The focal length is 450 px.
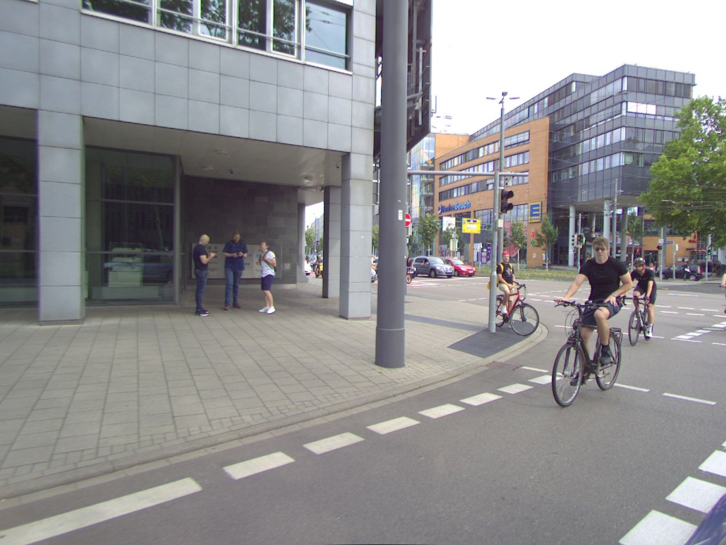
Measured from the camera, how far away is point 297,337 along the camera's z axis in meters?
8.10

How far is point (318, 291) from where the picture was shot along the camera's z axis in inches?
699

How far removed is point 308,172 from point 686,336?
34.7 ft

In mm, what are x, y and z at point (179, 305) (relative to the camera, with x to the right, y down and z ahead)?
(-4486, 777, 11222)

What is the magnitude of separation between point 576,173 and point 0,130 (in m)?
71.5

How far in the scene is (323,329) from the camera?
29.9 ft

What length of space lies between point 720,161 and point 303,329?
51986 millimetres

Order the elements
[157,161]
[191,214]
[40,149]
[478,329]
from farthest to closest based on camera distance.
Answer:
[191,214], [157,161], [478,329], [40,149]

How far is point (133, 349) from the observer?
6665 mm

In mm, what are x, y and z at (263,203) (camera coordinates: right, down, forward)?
(-4187, -2810, 19219)

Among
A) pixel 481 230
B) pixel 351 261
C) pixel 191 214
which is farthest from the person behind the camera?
pixel 481 230

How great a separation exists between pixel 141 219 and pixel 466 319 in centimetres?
1277

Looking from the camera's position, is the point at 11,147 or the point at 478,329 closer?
the point at 478,329

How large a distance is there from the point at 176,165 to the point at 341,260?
474 cm

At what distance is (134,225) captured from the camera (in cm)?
1722

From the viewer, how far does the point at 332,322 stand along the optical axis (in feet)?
32.6

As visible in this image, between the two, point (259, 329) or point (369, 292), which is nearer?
point (259, 329)

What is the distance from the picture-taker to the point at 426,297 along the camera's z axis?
57.5 feet

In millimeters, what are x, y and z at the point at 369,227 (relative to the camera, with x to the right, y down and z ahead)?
(755, -5315, 55685)

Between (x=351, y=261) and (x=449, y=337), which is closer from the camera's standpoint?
(x=449, y=337)

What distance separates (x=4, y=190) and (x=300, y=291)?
947 centimetres

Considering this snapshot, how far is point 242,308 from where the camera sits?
446 inches

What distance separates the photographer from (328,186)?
1611 centimetres
